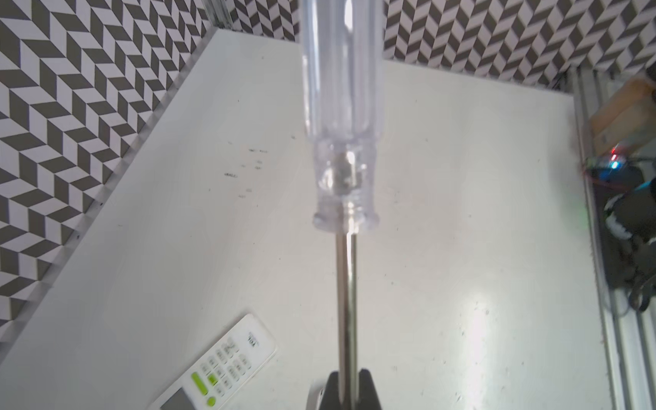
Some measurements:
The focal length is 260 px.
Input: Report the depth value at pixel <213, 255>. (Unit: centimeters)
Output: 36 cm, roughly.
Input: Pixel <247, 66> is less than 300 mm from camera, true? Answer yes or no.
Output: No
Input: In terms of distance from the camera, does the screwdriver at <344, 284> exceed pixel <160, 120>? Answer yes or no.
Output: No
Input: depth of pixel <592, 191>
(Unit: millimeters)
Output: The camera is 380 mm from pixel <592, 191>.
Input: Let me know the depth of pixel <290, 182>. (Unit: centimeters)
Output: 41 cm, roughly.
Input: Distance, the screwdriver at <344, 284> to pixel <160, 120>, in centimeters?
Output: Somewhere around 54 cm.
